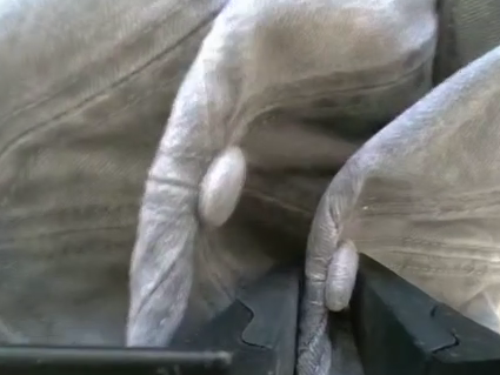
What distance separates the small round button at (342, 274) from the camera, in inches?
3.4in

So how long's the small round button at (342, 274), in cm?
1.7cm

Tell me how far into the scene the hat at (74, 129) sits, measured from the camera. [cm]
8.2cm

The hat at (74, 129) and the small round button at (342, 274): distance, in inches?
2.7in

